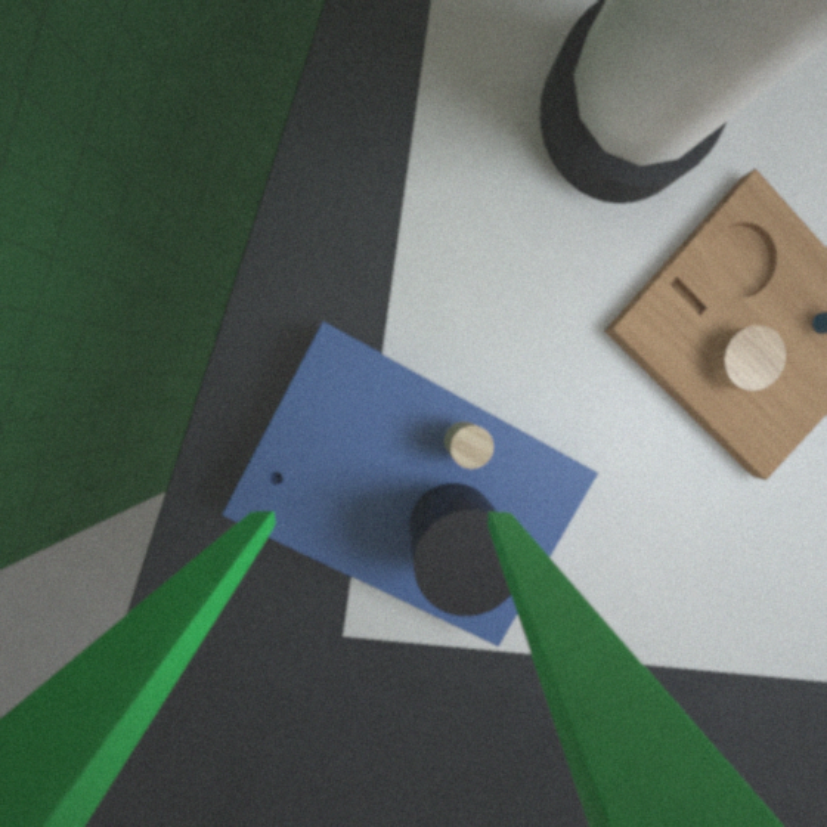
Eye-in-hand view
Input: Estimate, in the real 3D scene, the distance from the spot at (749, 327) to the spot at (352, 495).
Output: 8.7 inches
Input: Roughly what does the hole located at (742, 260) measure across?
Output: 1.6 inches
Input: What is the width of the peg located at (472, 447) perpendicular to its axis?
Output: 0.8 inches
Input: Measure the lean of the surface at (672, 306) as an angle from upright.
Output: 90°
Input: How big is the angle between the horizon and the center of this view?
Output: 84°
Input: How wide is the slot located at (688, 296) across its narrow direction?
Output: 0.2 inches
